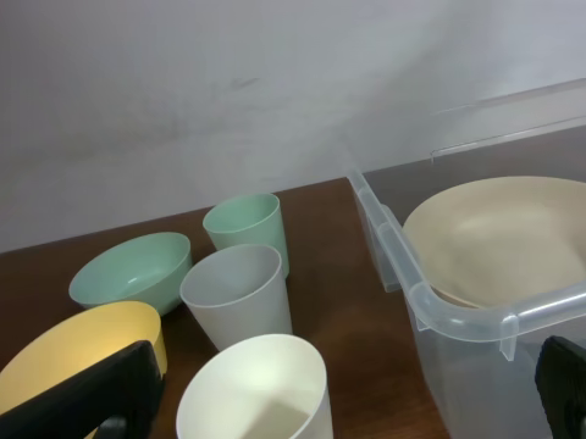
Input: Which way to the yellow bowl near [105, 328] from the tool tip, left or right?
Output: left
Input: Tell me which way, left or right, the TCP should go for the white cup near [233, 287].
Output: left
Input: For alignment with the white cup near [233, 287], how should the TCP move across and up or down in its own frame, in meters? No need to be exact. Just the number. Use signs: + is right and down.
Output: [-0.10, 0.12]
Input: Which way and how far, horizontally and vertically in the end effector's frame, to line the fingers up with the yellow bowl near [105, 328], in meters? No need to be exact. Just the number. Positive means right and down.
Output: [-0.21, 0.16]
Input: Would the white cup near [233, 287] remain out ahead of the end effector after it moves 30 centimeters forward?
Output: Nope.
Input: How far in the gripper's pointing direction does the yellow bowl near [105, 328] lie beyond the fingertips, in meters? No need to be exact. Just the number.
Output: 0.19
